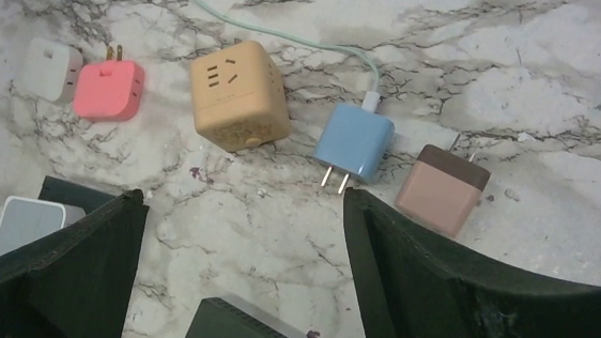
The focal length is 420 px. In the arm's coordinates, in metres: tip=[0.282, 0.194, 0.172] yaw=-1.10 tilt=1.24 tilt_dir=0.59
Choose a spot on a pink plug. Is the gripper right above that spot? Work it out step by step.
Pink plug: pixel (110, 86)
Where the gripper would land: (336, 246)
Offset right in the image ≈ -0.190 m
Offset up in the image ≈ 0.151 m
Image right, in the arm's axes = (cos(yaw), sin(yaw)) = (cos(-1.10), sin(-1.10)) = (0.454, -0.891)
Image up, in the arm's axes = (-sin(yaw), cos(yaw)) = (0.891, 0.454)
Move = offset right · image right + offset up · image up = -0.190 · (0.454, -0.891) + 0.151 · (0.891, 0.454) = (0.048, 0.238) m
Target = tip + move = (0.282, 0.194) + (0.048, 0.238) = (0.330, 0.432) m
Length of the move = √(0.048² + 0.238²) = 0.243 m
Lined up (within 0.02 m)? 0.243 ≥ 0.02, so no
